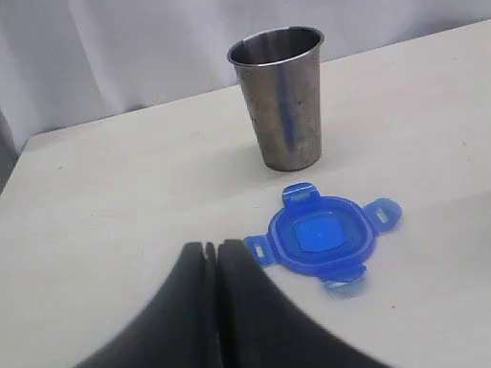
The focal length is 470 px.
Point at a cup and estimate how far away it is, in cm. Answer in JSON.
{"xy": [276, 86], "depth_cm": 41.3}
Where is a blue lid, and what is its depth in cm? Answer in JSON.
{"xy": [321, 236], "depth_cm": 38.0}
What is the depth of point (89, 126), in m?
0.68
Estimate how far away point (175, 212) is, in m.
0.46
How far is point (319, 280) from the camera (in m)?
0.35
